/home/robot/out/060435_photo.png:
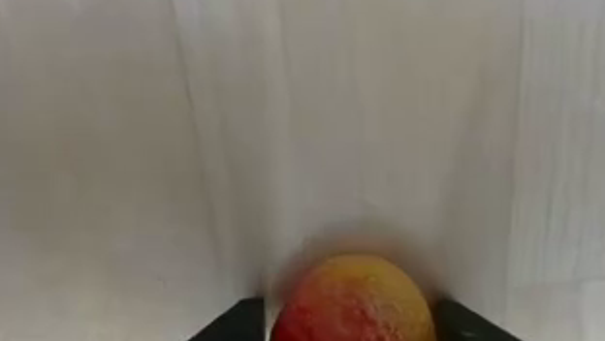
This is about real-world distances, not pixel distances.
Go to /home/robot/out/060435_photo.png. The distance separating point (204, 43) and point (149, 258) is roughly 36 mm.
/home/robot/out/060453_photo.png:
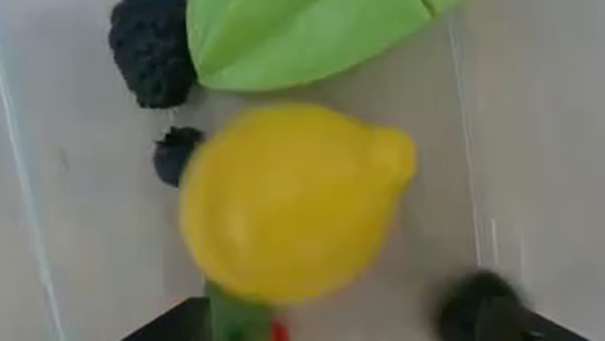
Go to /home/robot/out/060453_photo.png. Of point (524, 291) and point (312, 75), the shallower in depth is point (312, 75).
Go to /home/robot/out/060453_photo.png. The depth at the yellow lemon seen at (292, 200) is 128 mm.
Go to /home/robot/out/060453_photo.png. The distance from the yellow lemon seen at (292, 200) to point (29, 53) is 86 mm.
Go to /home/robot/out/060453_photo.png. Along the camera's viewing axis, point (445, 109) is 165 mm out.
